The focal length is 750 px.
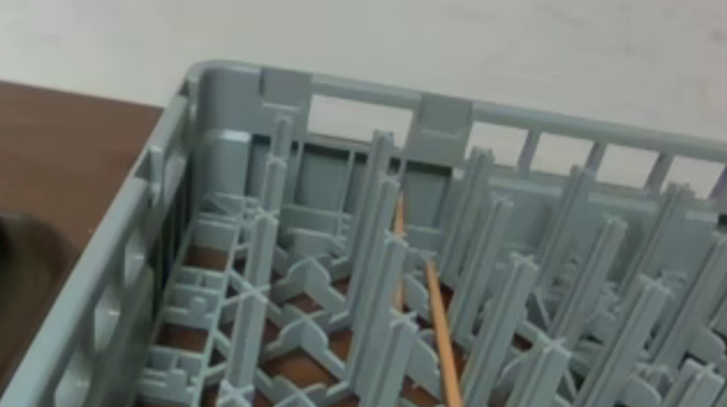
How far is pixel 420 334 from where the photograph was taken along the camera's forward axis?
0.376 metres

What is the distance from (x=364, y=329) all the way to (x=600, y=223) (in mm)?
171

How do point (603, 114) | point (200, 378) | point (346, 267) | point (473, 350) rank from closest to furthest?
point (200, 378)
point (473, 350)
point (346, 267)
point (603, 114)

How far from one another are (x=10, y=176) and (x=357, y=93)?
0.231m

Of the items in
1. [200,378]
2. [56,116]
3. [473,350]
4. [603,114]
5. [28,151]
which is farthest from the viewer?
[603,114]

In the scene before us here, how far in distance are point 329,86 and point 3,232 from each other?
0.203 meters

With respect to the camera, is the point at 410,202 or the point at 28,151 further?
the point at 28,151

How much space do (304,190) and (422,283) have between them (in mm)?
93

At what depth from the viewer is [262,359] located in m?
0.347

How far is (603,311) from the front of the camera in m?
0.427

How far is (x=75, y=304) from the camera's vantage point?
0.217 m

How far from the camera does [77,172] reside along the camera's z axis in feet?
1.589

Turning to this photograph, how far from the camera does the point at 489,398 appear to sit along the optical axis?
35.8 centimetres

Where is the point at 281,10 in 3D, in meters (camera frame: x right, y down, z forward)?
(-0.064, -0.146, 0.569)

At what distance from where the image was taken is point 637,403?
14.87 inches

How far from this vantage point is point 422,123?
0.442 meters

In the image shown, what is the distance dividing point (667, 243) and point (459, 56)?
216 mm

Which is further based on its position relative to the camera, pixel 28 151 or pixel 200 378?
pixel 28 151

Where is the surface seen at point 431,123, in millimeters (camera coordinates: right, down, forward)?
(37, -45, 443)

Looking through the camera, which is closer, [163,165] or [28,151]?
[163,165]

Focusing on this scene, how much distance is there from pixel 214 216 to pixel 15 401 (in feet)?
0.878

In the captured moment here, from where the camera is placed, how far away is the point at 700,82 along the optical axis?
23.67 inches

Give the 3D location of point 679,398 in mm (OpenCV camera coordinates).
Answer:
(135, 86, 348)
